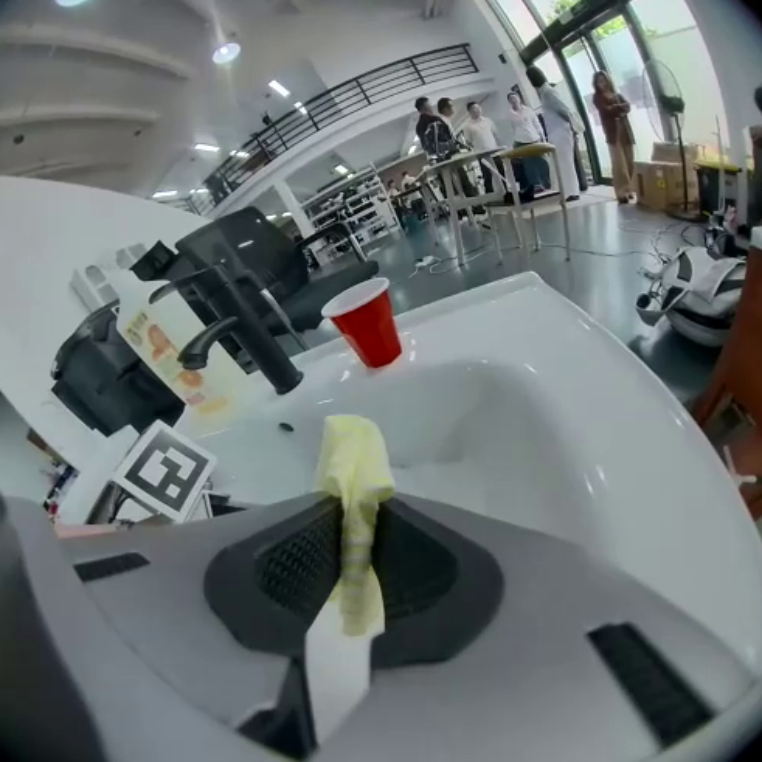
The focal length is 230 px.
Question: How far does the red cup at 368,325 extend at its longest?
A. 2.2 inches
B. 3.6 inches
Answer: B

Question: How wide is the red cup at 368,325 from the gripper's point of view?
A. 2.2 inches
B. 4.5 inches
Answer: A

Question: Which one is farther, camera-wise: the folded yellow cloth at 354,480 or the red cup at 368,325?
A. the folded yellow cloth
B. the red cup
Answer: B

